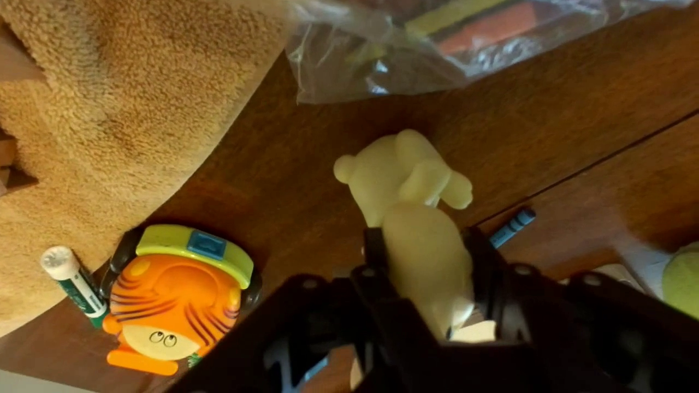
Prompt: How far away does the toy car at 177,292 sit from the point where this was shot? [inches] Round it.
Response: 9 inches

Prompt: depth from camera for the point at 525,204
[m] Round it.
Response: 0.23 meters

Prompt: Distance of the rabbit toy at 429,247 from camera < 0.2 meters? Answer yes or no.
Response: yes

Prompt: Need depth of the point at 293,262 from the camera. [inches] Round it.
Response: 11 inches

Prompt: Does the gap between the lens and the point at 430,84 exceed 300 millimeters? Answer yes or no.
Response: no

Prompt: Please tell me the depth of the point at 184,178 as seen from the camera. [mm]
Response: 220 millimeters

